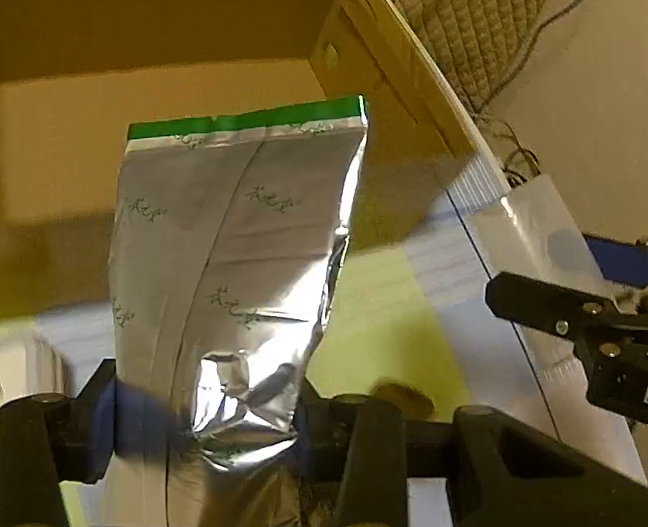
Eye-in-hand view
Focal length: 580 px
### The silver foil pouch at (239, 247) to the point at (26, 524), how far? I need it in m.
~0.076m

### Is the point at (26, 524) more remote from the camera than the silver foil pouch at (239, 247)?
No

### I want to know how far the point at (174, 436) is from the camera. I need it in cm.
Maybe 12.0cm.

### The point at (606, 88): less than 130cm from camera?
Yes

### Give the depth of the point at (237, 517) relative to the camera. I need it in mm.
Roughly 116mm from the viewpoint.

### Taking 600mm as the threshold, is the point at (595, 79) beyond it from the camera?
Yes

